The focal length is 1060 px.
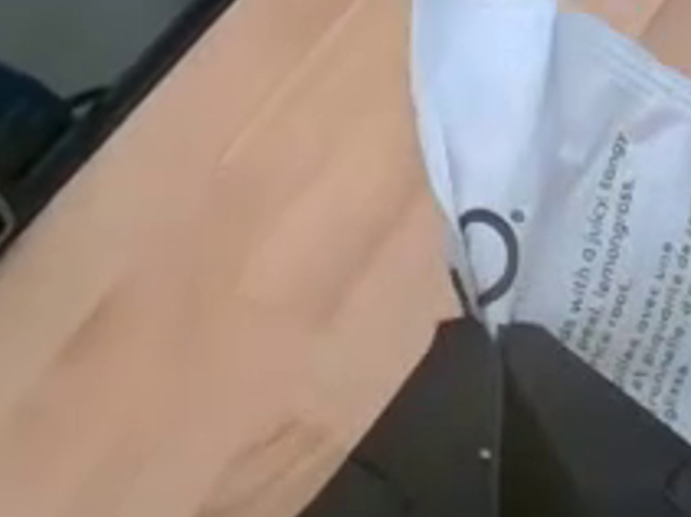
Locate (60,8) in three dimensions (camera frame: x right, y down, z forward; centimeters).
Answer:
(-47.5, -42.2, 177.9)

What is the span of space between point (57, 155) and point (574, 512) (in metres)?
0.465

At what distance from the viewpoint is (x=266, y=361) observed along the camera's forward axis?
43.5cm

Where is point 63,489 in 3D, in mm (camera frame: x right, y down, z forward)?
(-107, 87, 417)

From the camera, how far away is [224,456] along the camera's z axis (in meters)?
0.415

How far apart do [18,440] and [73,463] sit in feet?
0.087

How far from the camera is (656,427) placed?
0.080m

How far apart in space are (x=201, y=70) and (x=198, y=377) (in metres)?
0.170

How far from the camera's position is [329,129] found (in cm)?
49.8

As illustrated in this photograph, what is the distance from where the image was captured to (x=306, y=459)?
0.410m

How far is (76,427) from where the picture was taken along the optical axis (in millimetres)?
431

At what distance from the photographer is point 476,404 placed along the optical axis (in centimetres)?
8.5

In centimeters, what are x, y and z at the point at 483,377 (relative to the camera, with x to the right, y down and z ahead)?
(1.2, 1.0, 9.0)

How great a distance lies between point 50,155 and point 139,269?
0.272 feet

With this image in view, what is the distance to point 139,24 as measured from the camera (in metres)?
1.719

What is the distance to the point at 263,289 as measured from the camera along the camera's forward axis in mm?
454
